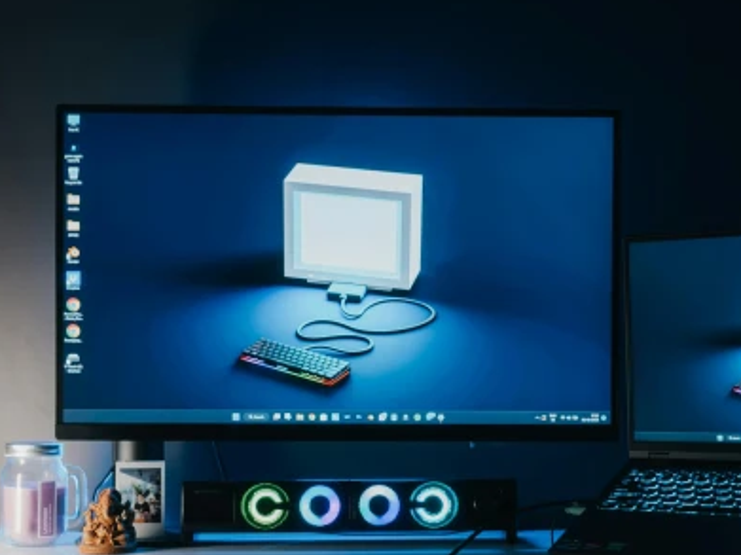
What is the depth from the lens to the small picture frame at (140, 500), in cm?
149.9
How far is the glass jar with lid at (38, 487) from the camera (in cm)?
146.7
